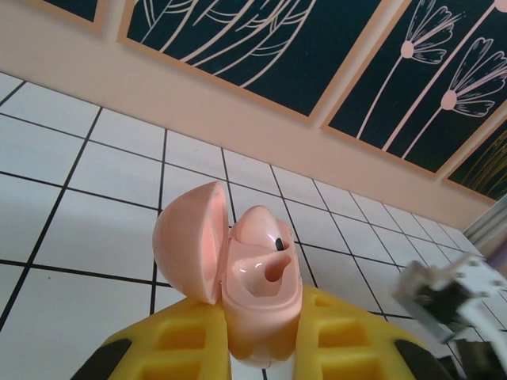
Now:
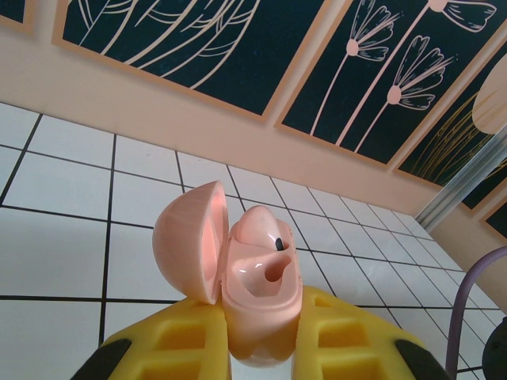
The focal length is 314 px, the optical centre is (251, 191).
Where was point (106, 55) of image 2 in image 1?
[164, 52]
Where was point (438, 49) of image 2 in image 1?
[502, 52]
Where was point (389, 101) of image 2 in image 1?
[443, 107]
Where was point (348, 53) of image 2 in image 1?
[403, 55]
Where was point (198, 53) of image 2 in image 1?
[250, 52]
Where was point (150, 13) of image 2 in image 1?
[208, 13]
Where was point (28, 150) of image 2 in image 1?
[90, 139]
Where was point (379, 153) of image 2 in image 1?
[428, 161]
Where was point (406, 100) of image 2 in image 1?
[462, 105]
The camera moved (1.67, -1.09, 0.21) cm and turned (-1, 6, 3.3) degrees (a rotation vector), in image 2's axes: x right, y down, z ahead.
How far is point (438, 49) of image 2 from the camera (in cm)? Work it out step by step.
Match in image 1: (502, 52)
Lens distortion: small
Without the rotation = (502, 52) rotated by (1, -6, -3.3) degrees = (446, 43)
Shift in x = 446 - 438 = 8 px, too small to triangulate
Depth ≈ 57.1 cm
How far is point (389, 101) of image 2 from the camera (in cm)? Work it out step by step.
Match in image 1: (443, 107)
Lens distortion: small
Without the rotation = (443, 107) rotated by (1, -6, -3.3) degrees = (396, 96)
Shift in x = 396 - 389 = 7 px, too small to triangulate
Depth ≈ 61.3 cm
